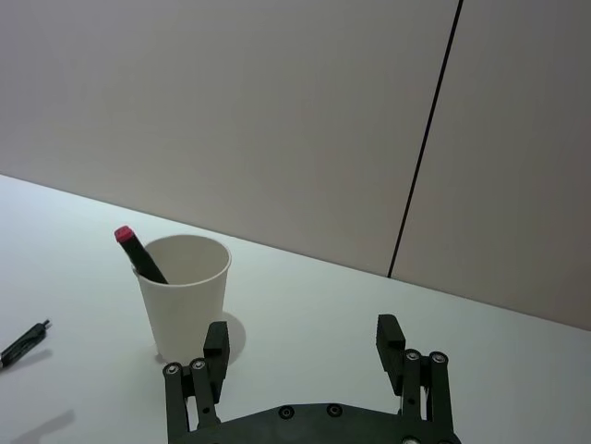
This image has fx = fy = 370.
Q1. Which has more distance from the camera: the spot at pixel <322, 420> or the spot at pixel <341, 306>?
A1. spot at pixel <341, 306>

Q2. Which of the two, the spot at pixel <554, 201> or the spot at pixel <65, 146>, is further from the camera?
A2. spot at pixel <65, 146>

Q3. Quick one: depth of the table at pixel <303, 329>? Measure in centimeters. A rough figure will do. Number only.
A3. 44

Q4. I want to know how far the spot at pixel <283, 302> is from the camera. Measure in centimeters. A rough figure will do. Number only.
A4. 48

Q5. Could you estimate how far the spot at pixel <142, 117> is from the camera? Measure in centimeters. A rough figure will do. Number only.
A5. 55

